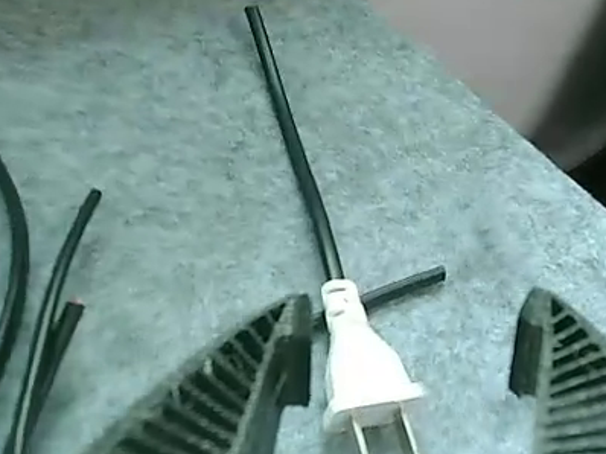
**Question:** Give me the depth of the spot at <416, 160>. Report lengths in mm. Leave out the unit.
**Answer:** 329

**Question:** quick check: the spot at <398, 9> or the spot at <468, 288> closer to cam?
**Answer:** spot at <468, 288>

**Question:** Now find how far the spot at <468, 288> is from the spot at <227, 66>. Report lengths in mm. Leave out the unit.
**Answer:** 162

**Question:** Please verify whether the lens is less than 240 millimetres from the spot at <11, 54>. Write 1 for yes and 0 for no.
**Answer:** 0

